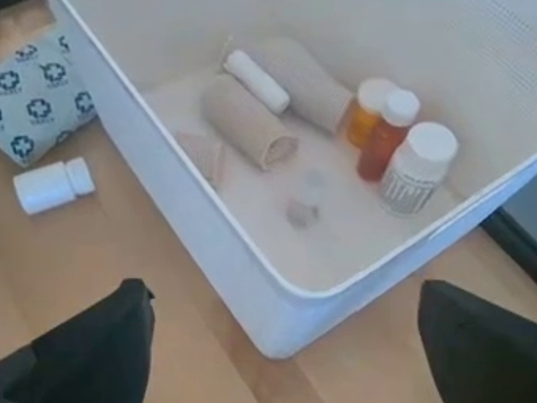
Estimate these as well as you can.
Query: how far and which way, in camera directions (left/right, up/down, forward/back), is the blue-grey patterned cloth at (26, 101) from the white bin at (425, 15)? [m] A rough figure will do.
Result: 0.39 m to the left; 0.06 m down; 0.07 m forward
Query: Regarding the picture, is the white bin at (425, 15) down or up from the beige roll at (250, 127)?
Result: up
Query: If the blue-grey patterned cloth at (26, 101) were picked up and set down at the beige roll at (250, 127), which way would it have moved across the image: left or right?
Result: right
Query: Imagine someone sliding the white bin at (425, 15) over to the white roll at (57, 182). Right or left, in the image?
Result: left
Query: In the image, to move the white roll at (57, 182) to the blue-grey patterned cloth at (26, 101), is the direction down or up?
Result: up
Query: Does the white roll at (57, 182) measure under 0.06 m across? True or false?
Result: true
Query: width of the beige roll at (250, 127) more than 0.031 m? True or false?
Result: true
